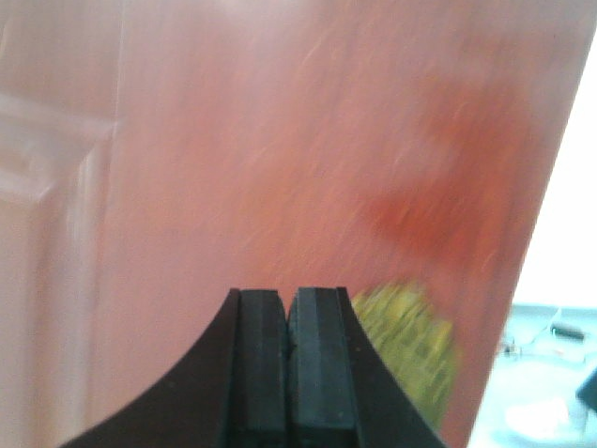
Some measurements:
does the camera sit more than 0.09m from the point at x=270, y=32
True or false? True
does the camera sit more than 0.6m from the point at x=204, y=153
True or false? False
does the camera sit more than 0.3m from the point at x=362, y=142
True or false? False
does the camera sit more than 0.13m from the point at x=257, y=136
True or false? True
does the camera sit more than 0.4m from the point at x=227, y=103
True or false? False
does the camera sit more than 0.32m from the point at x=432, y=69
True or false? False
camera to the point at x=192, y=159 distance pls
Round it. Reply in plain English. The photo places the point at x=192, y=159 at a depth of 0.23m.
